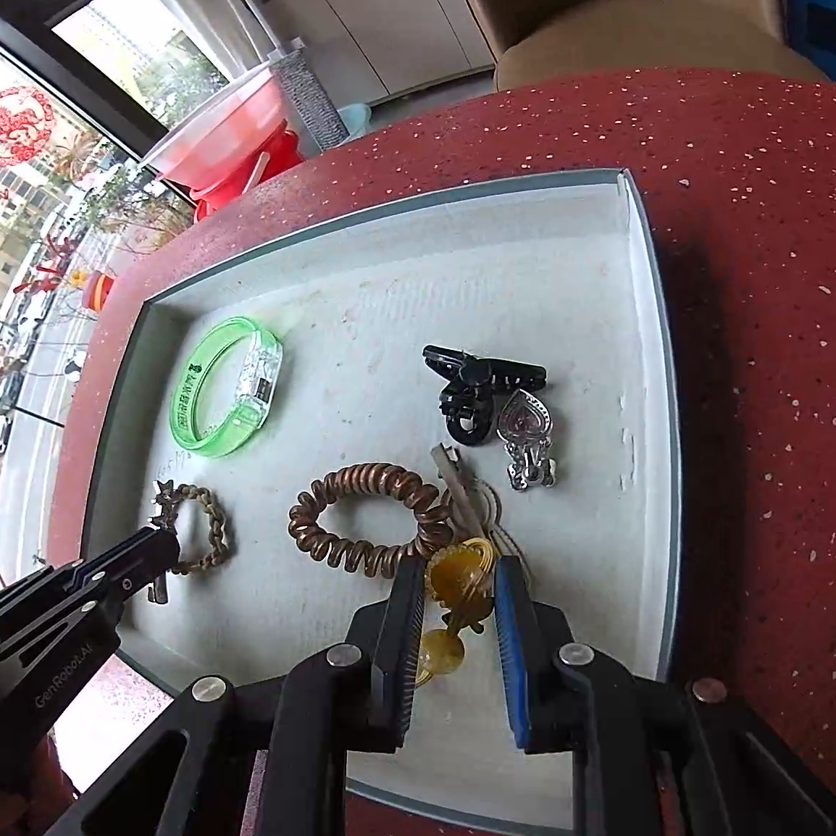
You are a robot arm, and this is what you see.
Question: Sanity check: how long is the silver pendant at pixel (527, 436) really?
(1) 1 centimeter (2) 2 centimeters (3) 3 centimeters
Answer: (3)

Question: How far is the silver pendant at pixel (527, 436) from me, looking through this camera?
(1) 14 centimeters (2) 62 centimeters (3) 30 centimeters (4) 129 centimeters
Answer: (1)

